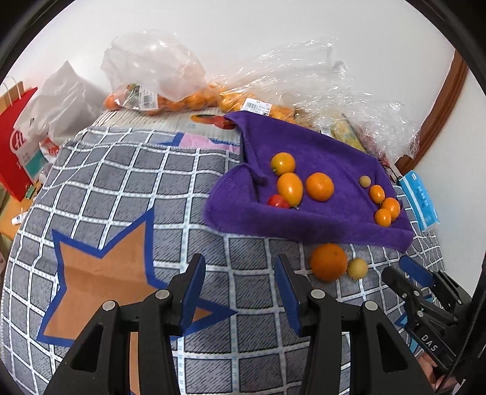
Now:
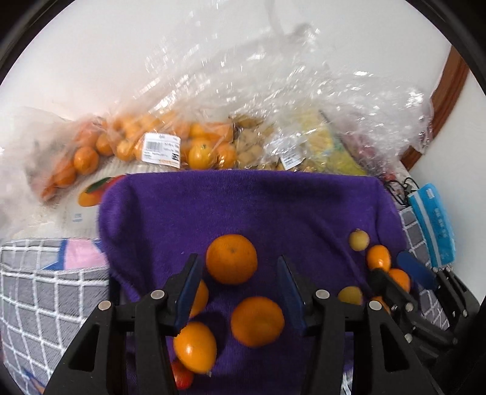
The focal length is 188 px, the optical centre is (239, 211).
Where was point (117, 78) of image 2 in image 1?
[225, 61]
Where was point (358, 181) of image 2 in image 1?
[363, 154]
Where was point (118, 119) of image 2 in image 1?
[225, 85]
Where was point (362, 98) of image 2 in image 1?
[368, 108]
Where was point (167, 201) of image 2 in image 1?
[265, 130]
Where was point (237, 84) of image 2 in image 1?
[301, 88]
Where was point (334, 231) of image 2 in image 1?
[350, 173]
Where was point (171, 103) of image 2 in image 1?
[265, 87]
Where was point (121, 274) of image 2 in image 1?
[248, 144]
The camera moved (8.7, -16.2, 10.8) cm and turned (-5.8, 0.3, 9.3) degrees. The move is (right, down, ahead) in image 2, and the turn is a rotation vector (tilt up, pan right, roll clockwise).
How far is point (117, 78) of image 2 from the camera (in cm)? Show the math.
Match in image 1: (225, 61)
Lens distortion: too large to triangulate
Depth ≈ 17.3 cm
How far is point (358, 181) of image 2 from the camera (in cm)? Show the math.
Match in image 1: (363, 154)
Lens distortion: too large to triangulate
Depth ≈ 21.1 cm
